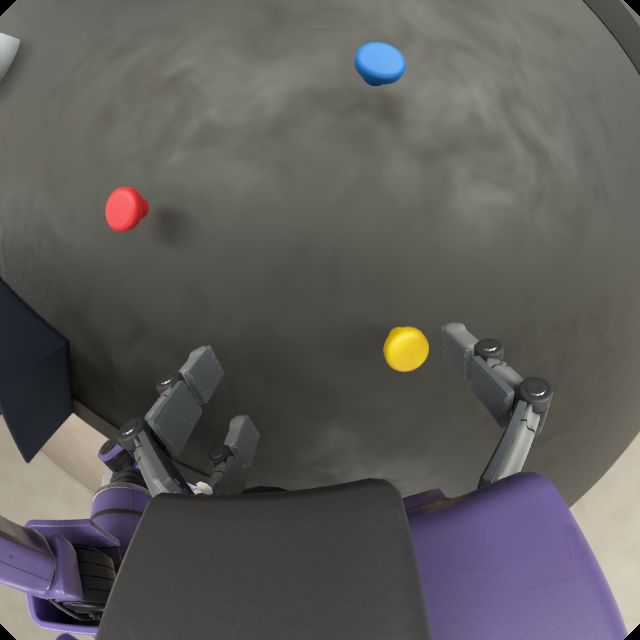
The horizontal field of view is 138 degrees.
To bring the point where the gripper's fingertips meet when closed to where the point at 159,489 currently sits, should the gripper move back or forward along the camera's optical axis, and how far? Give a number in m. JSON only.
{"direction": "back", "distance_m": 0.096}

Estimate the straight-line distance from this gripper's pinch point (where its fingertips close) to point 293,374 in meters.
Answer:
0.076

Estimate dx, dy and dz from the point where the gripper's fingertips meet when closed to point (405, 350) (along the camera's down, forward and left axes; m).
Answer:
(-0.010, 0.010, -0.045)

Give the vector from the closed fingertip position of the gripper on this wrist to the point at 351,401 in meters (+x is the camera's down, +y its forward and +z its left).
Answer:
(0.044, 0.079, -0.019)

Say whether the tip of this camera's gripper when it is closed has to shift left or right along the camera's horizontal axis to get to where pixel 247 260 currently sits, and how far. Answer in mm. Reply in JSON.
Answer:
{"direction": "left", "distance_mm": 61}

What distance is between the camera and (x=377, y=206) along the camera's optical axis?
0.169 meters

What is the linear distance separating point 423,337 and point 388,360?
0.027 meters

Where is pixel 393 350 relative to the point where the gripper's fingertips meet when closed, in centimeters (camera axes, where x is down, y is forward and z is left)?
(-1.1, 1.0, -3.7)

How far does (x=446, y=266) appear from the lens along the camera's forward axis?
184mm

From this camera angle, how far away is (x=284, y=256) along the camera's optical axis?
0.183 metres

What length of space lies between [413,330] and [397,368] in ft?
0.089

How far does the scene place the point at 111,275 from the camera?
0.605 ft

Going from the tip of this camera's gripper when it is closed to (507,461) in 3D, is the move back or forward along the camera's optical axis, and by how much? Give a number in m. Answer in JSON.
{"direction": "back", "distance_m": 0.094}

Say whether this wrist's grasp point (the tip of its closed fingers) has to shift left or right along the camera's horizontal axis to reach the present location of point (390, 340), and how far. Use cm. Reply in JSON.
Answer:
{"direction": "right", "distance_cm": 3.5}

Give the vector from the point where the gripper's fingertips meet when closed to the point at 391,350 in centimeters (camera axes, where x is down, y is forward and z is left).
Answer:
(-1.1, 1.0, -3.5)

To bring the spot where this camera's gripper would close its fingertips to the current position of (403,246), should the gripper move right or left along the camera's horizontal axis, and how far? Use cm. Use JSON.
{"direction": "right", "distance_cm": 5.1}

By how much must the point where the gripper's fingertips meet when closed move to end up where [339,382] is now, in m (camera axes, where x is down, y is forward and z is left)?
(0.024, 0.071, -0.007)

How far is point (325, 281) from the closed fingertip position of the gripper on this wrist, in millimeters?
69

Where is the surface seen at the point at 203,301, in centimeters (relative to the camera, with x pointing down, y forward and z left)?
(-1.5, 19.5, 9.1)

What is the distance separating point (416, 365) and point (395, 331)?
2.7cm
